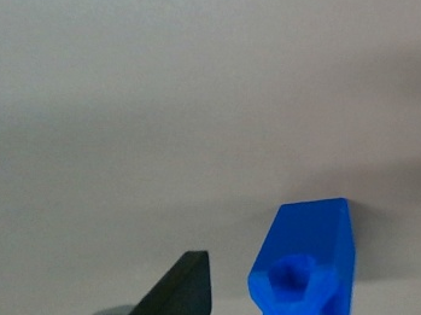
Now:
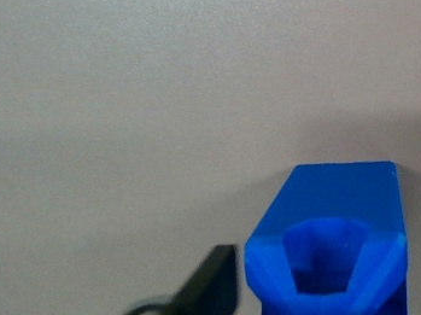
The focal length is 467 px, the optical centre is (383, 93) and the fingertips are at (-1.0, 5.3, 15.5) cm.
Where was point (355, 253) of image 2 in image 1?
[312, 275]
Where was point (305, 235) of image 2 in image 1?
[282, 266]
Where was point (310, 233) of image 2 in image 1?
[285, 264]
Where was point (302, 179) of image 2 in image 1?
[284, 218]
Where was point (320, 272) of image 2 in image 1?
[291, 285]
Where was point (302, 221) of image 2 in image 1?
[280, 258]
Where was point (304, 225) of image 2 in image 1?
[282, 260]
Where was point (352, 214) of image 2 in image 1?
[311, 251]
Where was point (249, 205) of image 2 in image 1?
[250, 232]
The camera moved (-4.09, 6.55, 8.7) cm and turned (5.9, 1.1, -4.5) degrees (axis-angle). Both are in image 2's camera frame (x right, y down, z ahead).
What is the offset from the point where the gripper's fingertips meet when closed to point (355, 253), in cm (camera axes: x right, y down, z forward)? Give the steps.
Match in image 1: (312, 275)
Lens distortion: small
Without the rotation = (312, 275) rotated by (-5.9, -1.1, 4.5) degrees = (282, 327)
Disparity in y = 327 - 253 = 74 px
Pixels from centre = 327 - 93 = 234 px
Depth = (focal length · move down - pixels from centre · move ahead) / disparity = (467 · 6.55 - 234 · 8.7) / 74 = (3058.85 - 2035.8) / 74 = 1023.05 / 74 = 13.8 cm
Right of the camera = (x - centre x) · depth / focal length = (355 - 383) · 13.8 / 467 = -0.8 cm
Down from the camera = (y - centre y) · depth / focal length = (253 - 93) · 13.8 / 467 = 4.7 cm
Offset = (right, down, depth) - fingertips = (-0.8, 4.7, 13.8) - (-1.0, 5.3, 15.5) = (0.2, -0.6, -1.7) cm
If I closed now, would that point be between the fingertips? yes
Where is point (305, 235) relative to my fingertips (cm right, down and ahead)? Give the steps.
Match in image 1: (282, 266)
Lens distortion: small
Without the rotation = (282, 266) rotated by (-5.9, -1.1, 4.5) degrees = (252, 315)
Disparity in y = 315 - 235 = 80 px
Pixels from centre = 315 - 93 = 222 px
Depth = (focal length · move down - pixels from centre · move ahead) / disparity = (467 · 6.55 - 222 · 8.7) / 80 = (3058.85 - 1931.4) / 80 = 1127.45 / 80 = 14.1 cm
Right of the camera = (x - centre x) · depth / focal length = (305 - 383) · 14.1 / 467 = -2.4 cm
Down from the camera = (y - centre y) · depth / focal length = (235 - 93) · 14.1 / 467 = 4.3 cm
Offset = (right, down, depth) - fingertips = (-2.4, 4.3, 14.1) - (-1.0, 5.3, 15.5) = (-1.4, -1.0, -1.4) cm
If I closed now, would that point be between the fingertips? maybe
